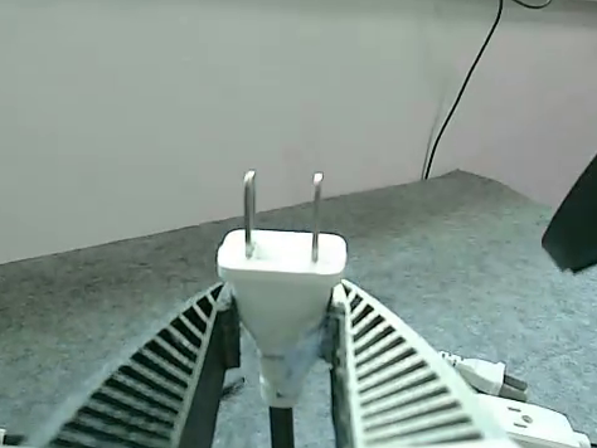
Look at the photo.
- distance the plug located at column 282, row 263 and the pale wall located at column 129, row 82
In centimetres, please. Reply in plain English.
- The 3D distance between the plug located at column 282, row 263 and the pale wall located at column 129, row 82 comes to 37 centimetres.
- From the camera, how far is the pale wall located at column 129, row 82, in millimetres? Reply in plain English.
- Looking through the camera, the pale wall located at column 129, row 82 is about 447 millimetres away.
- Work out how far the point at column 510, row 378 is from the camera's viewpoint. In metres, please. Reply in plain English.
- Seen from the camera, the point at column 510, row 378 lies at a depth of 0.35 metres.
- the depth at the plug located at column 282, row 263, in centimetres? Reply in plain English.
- The distance from the camera to the plug located at column 282, row 263 is 12 centimetres.
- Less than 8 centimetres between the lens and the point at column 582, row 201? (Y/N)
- N
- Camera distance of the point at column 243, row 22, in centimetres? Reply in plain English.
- Along the camera's viewing axis, the point at column 243, row 22 is 49 centimetres out.
